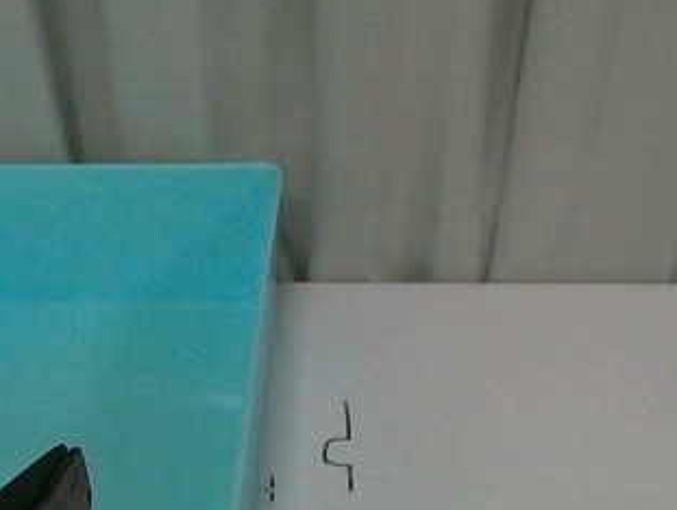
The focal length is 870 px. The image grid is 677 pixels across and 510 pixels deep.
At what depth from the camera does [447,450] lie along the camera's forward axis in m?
0.471

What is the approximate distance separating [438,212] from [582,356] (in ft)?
0.424

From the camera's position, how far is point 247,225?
0.543 meters

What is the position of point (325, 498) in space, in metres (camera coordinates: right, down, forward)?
(-0.007, 0.123, 0.438)

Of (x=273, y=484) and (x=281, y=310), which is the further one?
(x=281, y=310)

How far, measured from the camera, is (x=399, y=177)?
549 millimetres

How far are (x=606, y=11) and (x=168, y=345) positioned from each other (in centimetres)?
32.8

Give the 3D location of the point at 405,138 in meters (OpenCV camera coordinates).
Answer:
(0.041, -0.071, 0.534)

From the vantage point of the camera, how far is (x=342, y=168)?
1.787 ft

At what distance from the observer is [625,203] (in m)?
0.560

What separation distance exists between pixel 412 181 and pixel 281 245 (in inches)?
3.81

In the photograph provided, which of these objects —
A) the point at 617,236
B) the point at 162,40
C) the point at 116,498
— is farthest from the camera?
the point at 617,236

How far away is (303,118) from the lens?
0.535m

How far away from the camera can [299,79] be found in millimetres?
522

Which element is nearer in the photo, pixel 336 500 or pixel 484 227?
pixel 336 500

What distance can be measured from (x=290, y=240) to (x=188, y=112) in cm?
10.8

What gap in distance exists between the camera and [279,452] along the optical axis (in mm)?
466

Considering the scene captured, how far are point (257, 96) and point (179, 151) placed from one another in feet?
0.198

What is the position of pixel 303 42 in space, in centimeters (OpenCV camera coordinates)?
(-2.0, -12.4, 51.0)

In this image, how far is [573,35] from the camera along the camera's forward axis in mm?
501

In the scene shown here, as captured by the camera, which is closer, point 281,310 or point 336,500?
point 336,500

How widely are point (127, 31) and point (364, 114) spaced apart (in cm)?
14.5

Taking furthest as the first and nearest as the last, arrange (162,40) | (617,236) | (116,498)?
(617,236)
(162,40)
(116,498)
